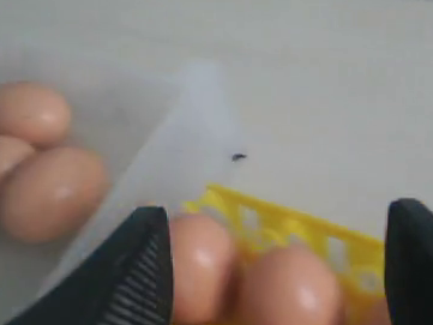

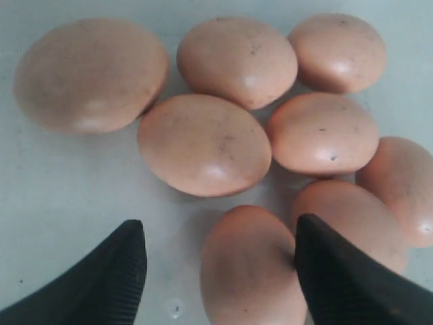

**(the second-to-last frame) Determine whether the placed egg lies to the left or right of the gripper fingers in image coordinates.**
Left.

